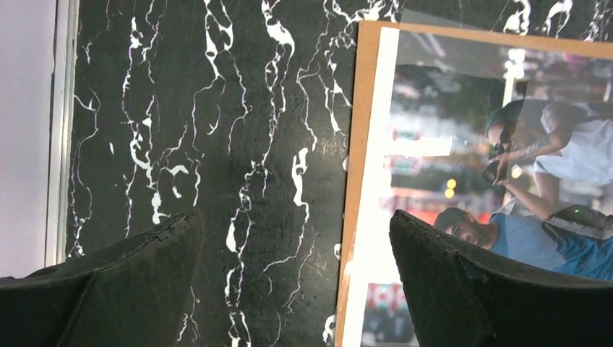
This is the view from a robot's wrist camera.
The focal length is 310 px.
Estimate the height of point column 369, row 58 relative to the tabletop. 0.0 cm.
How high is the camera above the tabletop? 28.2 cm.
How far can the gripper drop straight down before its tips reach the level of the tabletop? 13.4 cm.
